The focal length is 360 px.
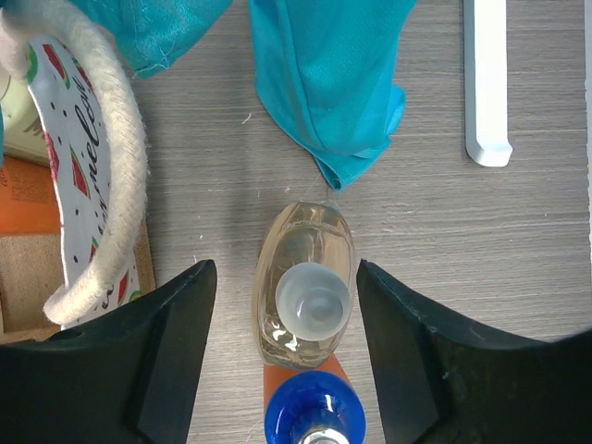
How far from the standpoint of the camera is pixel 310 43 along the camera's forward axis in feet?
0.502

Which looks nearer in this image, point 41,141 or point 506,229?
point 41,141

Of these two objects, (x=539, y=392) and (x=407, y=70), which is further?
(x=407, y=70)

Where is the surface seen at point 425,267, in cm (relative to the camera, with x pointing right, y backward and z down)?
(12.5, -33.7, 3.9)

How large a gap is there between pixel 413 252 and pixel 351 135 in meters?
0.150

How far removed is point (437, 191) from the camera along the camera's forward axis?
1.107 ft

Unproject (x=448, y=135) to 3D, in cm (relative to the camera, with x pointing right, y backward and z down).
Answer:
(14.7, -33.8, -8.5)

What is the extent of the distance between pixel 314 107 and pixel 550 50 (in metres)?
0.299

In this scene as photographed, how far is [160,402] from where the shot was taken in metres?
0.090

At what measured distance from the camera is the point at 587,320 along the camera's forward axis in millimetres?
350

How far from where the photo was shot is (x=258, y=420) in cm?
32.4

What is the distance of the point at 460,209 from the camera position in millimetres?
339

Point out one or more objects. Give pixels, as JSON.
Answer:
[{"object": "rope handle", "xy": [129, 166]}, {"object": "clear yellowish bottle", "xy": [302, 282]}]

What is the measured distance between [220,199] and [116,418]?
26.1 cm

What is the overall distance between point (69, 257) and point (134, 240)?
0.086 metres

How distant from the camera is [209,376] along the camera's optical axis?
1.052ft

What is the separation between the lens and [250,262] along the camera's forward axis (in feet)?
1.062

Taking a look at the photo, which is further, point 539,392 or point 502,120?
point 502,120
